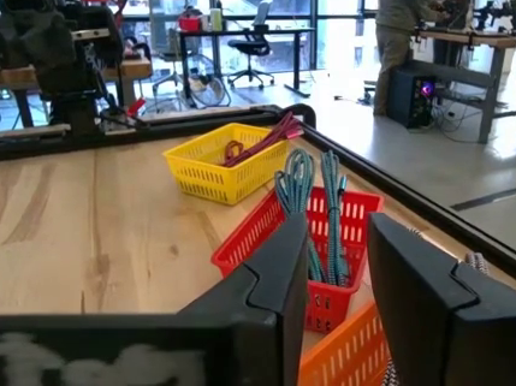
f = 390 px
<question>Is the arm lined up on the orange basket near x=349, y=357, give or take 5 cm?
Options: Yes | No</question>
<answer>No</answer>
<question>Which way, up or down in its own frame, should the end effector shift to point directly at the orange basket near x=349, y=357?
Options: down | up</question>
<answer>down</answer>
